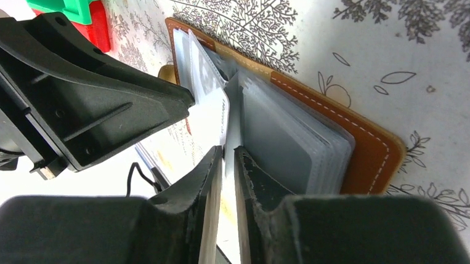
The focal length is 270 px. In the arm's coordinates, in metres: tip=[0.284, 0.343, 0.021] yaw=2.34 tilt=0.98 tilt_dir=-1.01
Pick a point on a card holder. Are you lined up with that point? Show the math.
Card holder: at (379, 150)
Spot straight below the gripper: (235, 147)
Error right in the image: about 0.064 m
Error up in the image: about 0.048 m
Image right, in the arm's axes = (cos(yaw), sin(yaw)) = (cos(2.34), sin(2.34)) = (-0.696, 0.718)
Image up, in the arm's axes = (-sin(yaw), cos(yaw)) = (-0.718, -0.696)
Move = error right * image right + error up * image up = 0.064 * (-0.696, 0.718) + 0.048 * (-0.718, -0.696) = (-0.079, 0.013) m
New position = tip + move = (0.284, 0.343) + (-0.079, 0.013) = (0.205, 0.356) m
Length of the move = sqrt((-0.079)^2 + 0.013^2) = 0.080 m
Lined up (within 0.02 m)? 0.080 >= 0.02, so no
